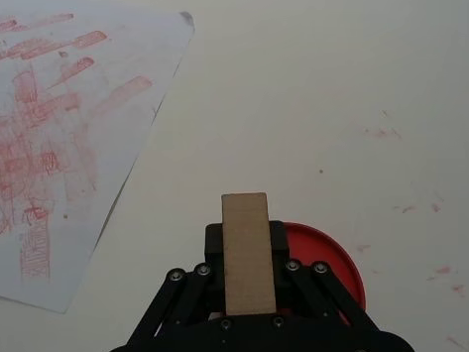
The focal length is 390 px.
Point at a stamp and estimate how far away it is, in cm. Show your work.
Position in the image: (246, 254)
Edges: (224, 255), (271, 252)
Size in the image = sqrt((271 - 224)^2 + (255 - 252)^2) = 47 px
Real size: about 1.7 cm
Depth = focal length * real size / size in the image = 390 * 1.7 / 47 = 14.1 cm
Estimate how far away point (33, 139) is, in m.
0.22
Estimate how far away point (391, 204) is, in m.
0.21
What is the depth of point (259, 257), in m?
0.14
